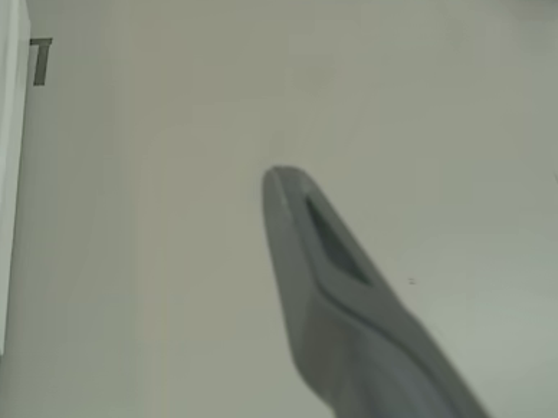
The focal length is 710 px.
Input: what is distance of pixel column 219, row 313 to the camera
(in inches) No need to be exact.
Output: That's 20 in.
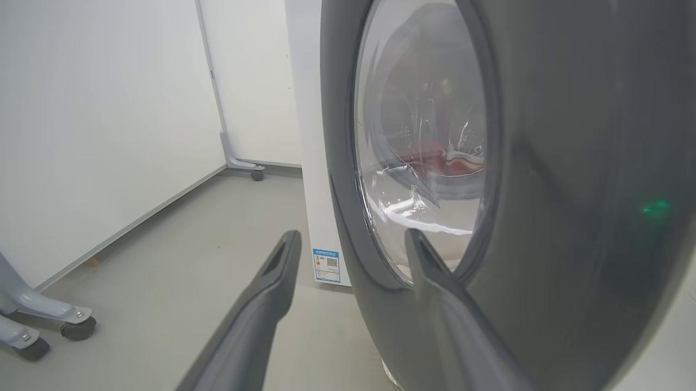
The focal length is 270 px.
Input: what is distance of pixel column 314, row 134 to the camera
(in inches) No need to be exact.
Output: That's 18 in.
